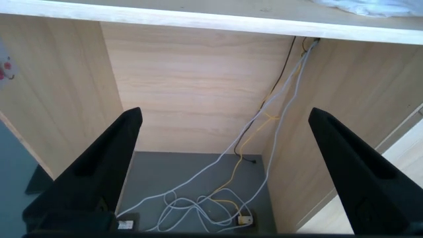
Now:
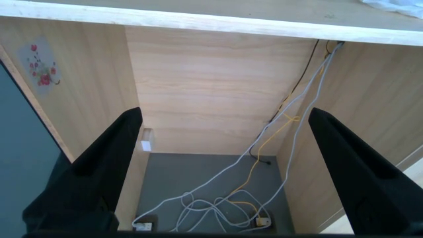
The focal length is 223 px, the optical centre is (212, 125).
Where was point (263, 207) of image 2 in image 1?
[245, 205]
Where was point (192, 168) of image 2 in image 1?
[177, 167]
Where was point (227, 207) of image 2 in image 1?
[209, 205]
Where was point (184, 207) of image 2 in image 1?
[166, 205]
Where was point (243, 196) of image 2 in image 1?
[226, 194]
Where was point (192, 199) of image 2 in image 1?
[175, 197]
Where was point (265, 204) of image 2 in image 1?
[247, 202]
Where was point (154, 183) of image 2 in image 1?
[138, 181]
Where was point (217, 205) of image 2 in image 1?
[199, 204]
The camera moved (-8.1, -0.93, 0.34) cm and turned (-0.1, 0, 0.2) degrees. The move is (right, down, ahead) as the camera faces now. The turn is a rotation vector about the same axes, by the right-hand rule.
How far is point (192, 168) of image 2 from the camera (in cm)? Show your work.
Same point in image 1: (177, 167)
Lens distortion: small
With the camera's turn undone = (177, 167) rotated by (0.1, 0, -0.2) degrees = (177, 167)
Parallax in x = 177 - 192 = -15 px
Pixels from centre = 177 - 212 = -35 px
Depth = (focal length * move right - pixels from centre * move ahead) / parallax = (223 * (-8.1) - (-35) * 0.34) / (-15) = (-1806.3 - (-11.9)) / (-15) = -1794.4 / (-15) = 119.6 cm
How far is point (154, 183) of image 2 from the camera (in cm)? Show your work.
Same point in image 1: (138, 181)
Lens distortion: small
With the camera's turn undone = (138, 181) rotated by (0.1, 0, -0.2) degrees = (138, 181)
Parallax in x = 138 - 154 = -16 px
Pixels from centre = 138 - 212 = -74 px
Depth = (focal length * move right - pixels from centre * move ahead) / parallax = (223 * (-8.1) - (-74) * 0.34) / (-16) = (-1806.3 - (-25.16)) / (-16) = -1781.14 / (-16) = 111.3 cm
